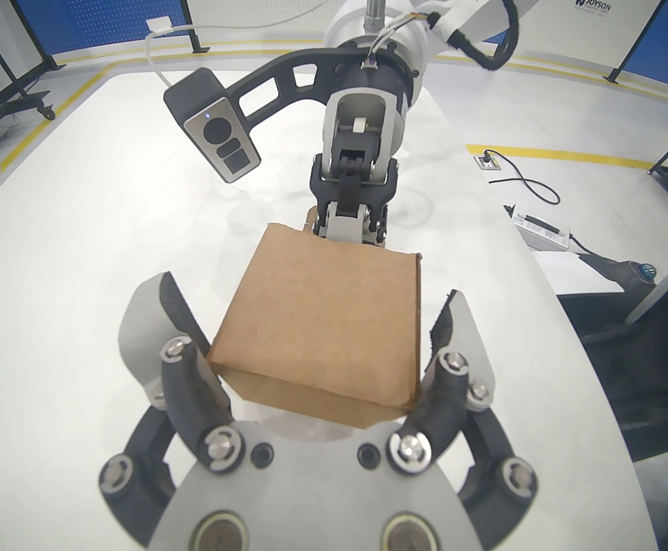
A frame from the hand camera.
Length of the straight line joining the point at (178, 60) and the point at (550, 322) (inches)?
123.7 inches
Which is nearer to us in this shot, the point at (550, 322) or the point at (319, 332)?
the point at (319, 332)
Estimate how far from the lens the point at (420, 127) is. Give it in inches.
14.4 inches
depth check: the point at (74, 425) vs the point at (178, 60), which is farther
the point at (178, 60)
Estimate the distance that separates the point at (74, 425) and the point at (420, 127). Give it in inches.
19.5 inches
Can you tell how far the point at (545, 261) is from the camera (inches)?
22.3 inches
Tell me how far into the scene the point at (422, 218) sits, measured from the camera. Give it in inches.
10.2 inches
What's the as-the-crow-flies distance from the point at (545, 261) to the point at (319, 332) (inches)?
28.0 inches
